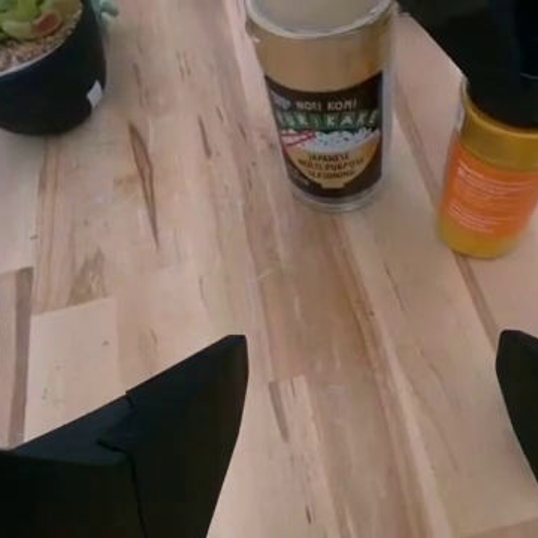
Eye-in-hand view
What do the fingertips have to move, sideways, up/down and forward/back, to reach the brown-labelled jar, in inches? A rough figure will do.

Left by 1 inch, then up by 2 inches, then forward by 4 inches

